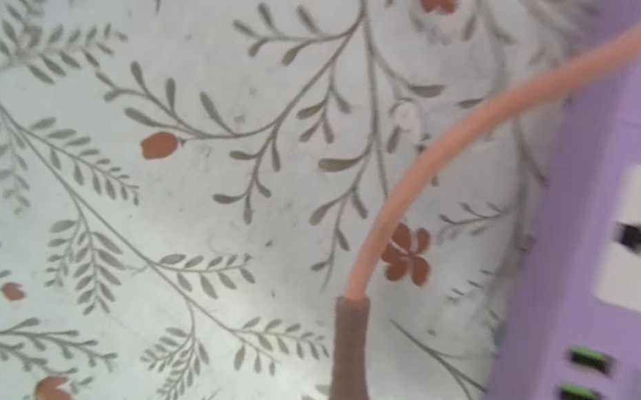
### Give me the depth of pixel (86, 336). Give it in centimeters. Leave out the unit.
15.4

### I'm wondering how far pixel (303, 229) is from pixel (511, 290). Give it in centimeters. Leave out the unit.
6.5

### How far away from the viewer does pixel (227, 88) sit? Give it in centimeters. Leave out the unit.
14.2

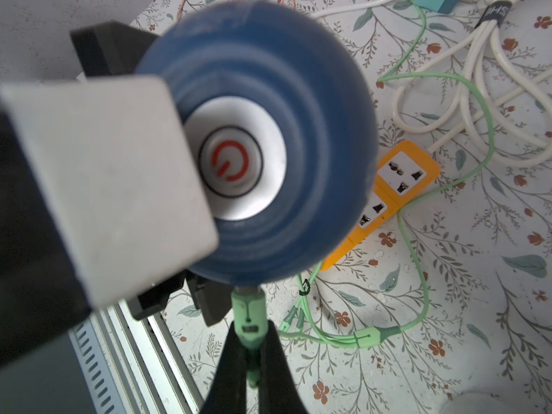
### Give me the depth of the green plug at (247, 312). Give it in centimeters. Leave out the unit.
7.3

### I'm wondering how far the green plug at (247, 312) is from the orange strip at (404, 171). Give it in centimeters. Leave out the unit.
24.3

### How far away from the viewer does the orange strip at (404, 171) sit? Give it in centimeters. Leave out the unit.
25.9

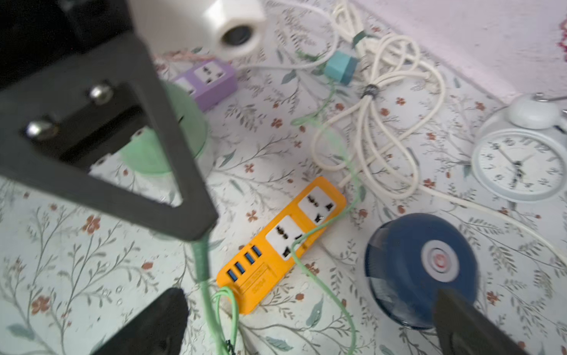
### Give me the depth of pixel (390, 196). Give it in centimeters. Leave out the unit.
33.7

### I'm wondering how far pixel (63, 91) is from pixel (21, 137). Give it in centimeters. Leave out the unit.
1.7

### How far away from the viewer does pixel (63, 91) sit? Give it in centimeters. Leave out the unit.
9.2

